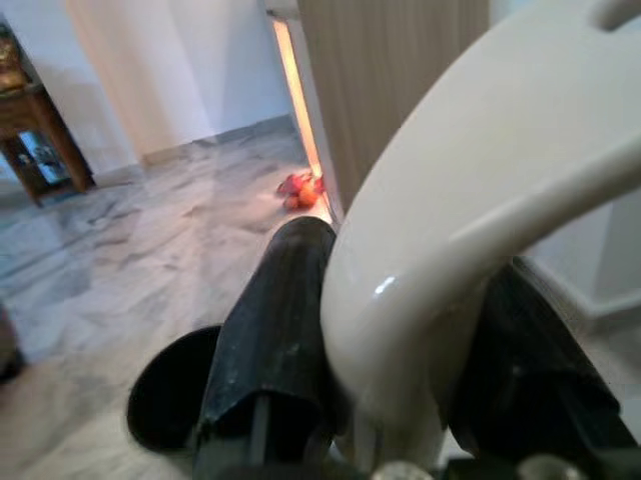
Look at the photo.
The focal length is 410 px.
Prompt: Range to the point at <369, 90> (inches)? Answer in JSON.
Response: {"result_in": 40.4}

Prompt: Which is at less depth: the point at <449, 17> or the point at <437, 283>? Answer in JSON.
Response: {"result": "point at <437, 283>"}

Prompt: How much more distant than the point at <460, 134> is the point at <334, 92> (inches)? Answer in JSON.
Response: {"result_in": 37.4}

